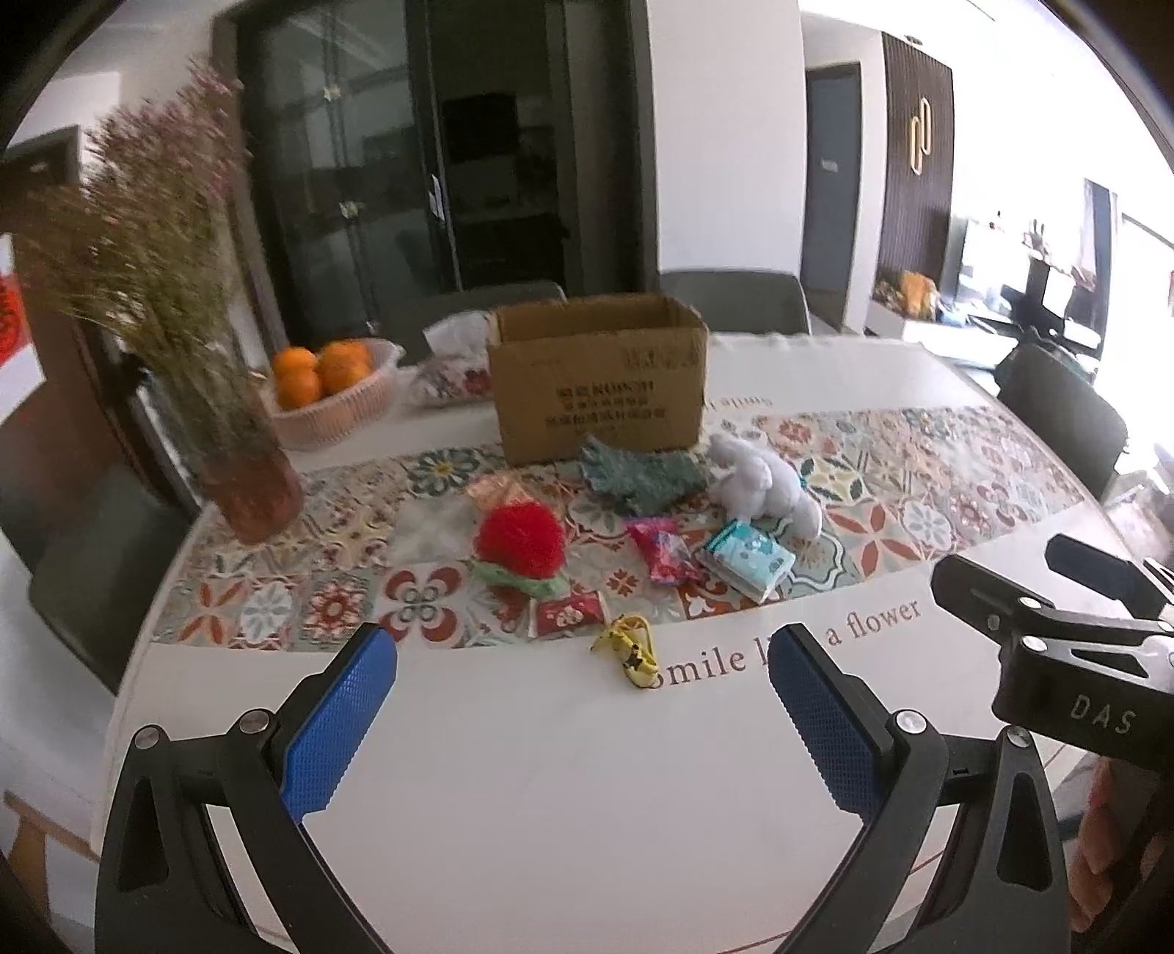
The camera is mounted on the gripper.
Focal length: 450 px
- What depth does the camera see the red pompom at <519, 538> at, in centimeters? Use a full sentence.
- The red pompom at <519, 538> has a depth from the camera of 34.9 cm.
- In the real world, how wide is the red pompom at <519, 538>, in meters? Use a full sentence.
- The width of the red pompom at <519, 538> is 0.072 m.
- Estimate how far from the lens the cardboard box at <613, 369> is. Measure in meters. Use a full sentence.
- In camera coordinates, the cardboard box at <613, 369> has a depth of 0.449 m.
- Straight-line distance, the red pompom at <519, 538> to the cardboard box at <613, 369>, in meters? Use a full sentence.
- The cardboard box at <613, 369> lies at a distance from the red pompom at <519, 538> of about 0.208 m.
